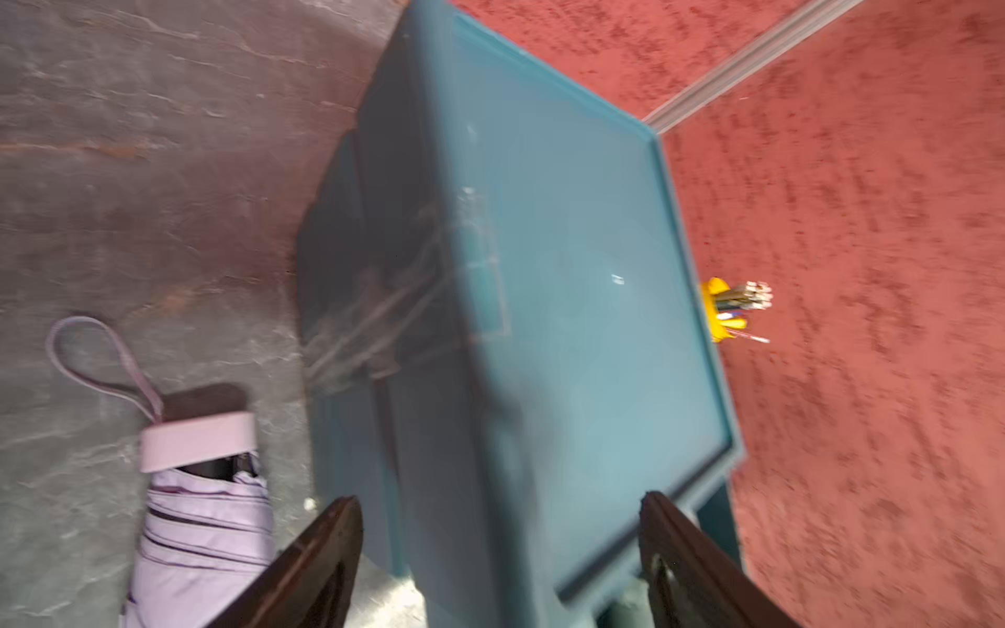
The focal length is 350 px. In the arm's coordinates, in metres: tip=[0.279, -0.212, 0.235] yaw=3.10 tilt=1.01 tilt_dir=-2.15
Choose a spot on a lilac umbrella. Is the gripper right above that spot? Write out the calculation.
Lilac umbrella: at (207, 522)
Spot straight below the gripper: (455, 501)
Error right in the image ≈ -0.054 m
Error up in the image ≈ -0.023 m
Image right, in the arm's axes = (cos(yaw), sin(yaw)) = (cos(3.10), sin(3.10)) = (-0.999, 0.042)
Image up, in the arm's axes = (-sin(yaw), cos(yaw)) = (-0.042, -0.999)
Move = error right × image right + error up × image up = -0.054 × (-0.999, 0.042) + (-0.023) × (-0.042, -0.999) = (0.055, 0.021) m
Goal = tip + move = (0.279, -0.212) + (0.055, 0.021) = (0.334, -0.191) m
Length of the move = √(0.055² + 0.021²) = 0.059 m
Lined up (within 0.02 m)? 0.059 ≥ 0.02, so no
